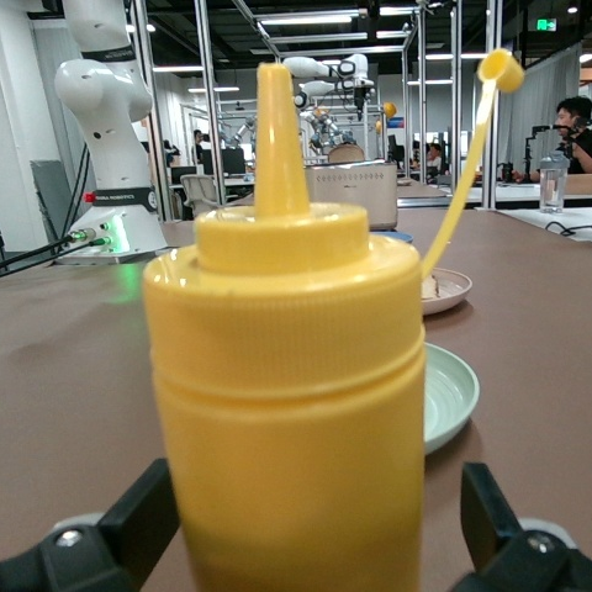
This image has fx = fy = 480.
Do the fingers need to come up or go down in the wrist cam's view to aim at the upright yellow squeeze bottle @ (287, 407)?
Up
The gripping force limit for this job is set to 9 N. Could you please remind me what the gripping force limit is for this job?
The gripping force limit for this job is 9 N.
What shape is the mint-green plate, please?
The mint-green plate is round.
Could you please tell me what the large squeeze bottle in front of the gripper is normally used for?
It is normally used for holding and dispensing sauces or condiments such as mustard.
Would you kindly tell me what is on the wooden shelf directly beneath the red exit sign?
The lit sign is green, not red.
